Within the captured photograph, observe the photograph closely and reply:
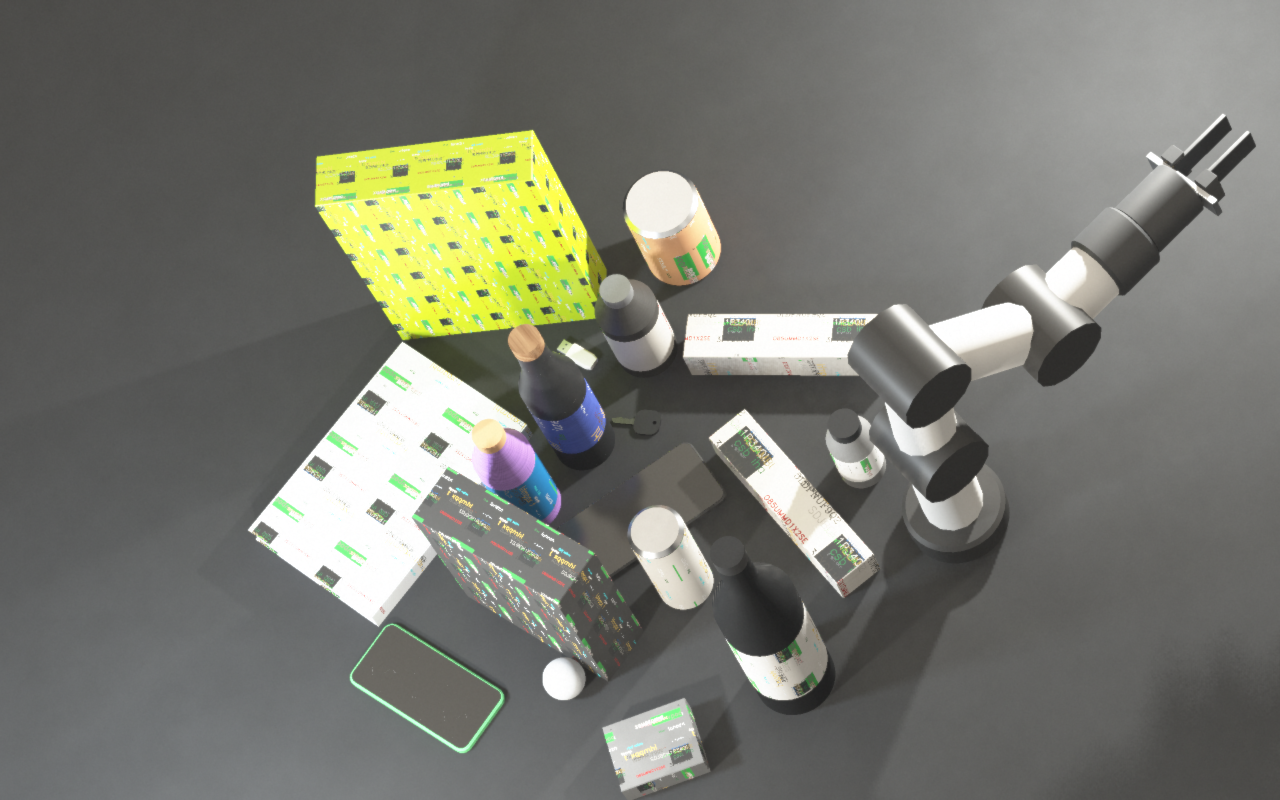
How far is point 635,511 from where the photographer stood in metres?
3.72

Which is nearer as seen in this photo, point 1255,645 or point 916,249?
point 1255,645

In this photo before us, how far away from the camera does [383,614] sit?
3732 millimetres

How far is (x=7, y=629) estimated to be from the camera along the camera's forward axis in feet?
12.56

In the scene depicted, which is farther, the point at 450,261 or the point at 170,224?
the point at 170,224

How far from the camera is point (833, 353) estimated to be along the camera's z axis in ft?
12.14

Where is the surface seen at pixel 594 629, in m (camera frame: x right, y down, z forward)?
(-0.042, 0.210, 3.576)

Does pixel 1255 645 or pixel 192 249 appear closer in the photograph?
pixel 1255 645

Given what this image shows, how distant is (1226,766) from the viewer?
348.5 cm

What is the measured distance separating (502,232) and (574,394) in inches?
6.60

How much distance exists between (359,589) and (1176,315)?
2.676ft

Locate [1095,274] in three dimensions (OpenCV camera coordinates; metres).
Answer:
(0.397, -0.109, 3.412)

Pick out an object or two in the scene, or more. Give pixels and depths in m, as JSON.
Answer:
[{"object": "key", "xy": [643, 422], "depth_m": 3.759}, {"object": "bottle", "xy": [854, 449], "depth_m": 3.613}]

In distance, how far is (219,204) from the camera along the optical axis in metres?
3.98

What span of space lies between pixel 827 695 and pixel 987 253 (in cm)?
46.9

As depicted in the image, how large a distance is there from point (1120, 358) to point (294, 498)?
0.81 meters

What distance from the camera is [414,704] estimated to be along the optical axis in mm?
3684

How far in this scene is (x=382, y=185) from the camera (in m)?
3.60
